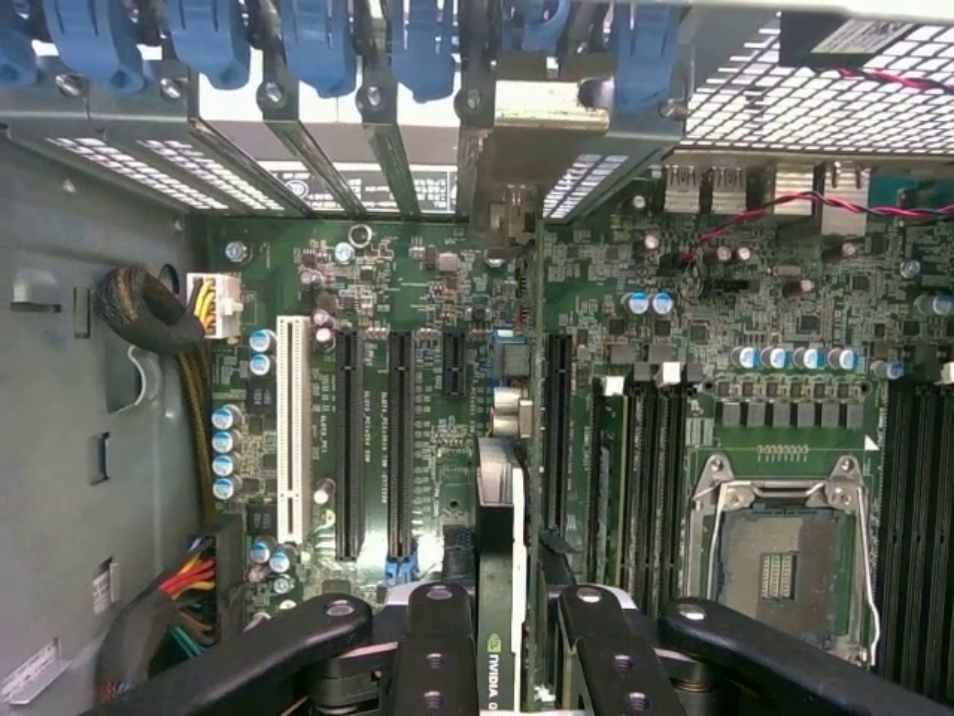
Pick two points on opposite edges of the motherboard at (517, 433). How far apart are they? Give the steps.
True size: about 26.9 cm
Endpoints: (219, 428), (886, 441)
Apparent size = sqrt((886 - 219)^2 + (441 - 428)^2) = 667 px
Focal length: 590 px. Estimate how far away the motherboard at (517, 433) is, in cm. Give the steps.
Distance from the camera = focal length * true size / apparent size = 590 * 26.9 / 667 = 23.8 cm
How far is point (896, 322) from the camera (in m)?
0.24
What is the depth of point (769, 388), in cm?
23.7
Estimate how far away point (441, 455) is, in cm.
23.4
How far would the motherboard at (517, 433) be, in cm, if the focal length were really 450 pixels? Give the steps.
Distance from the camera = focal length * true size / apparent size = 450 * 26.9 / 667 = 18.1 cm
